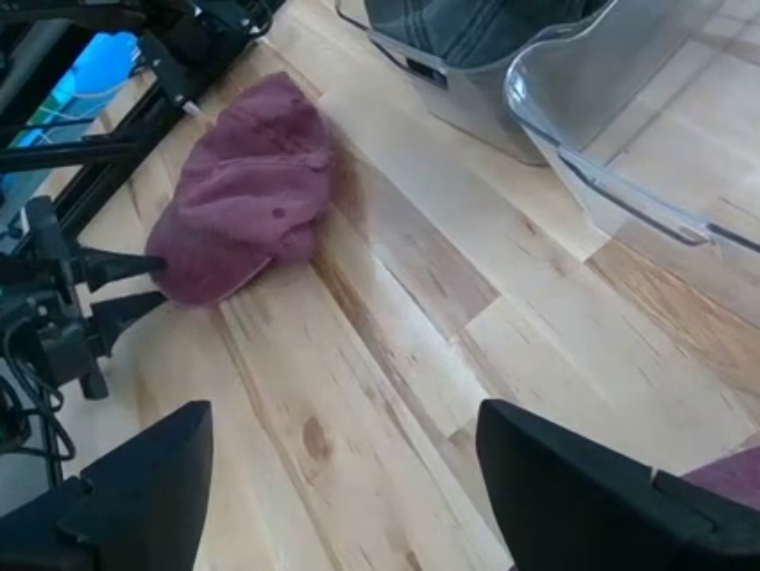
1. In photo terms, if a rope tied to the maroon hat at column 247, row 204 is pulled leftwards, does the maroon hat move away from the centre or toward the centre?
Away from the centre
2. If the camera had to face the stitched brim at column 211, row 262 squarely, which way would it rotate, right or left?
Left
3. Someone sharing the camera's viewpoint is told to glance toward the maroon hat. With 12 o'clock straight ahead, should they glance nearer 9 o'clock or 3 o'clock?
9 o'clock
